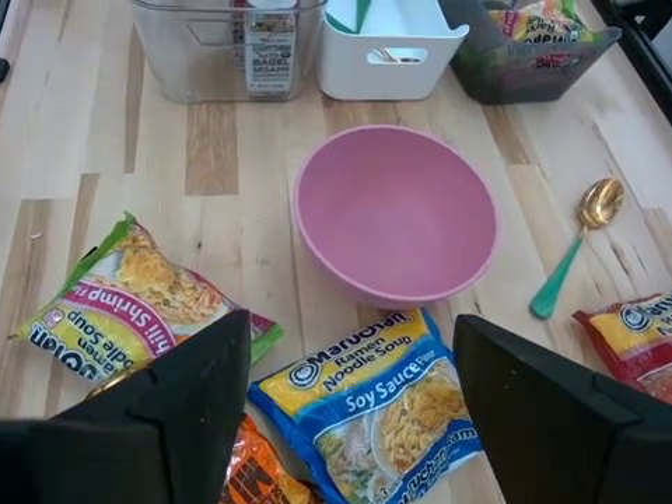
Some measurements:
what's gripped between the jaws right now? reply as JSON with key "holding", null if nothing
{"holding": null}

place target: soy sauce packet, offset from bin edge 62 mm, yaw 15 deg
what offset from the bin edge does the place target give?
62 mm

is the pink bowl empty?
Yes, the pink bowl is empty.

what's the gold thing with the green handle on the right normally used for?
scooping or stirring food

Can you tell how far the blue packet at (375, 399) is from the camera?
That's 0.280 m.

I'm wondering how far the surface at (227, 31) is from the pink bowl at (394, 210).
~0.203 m

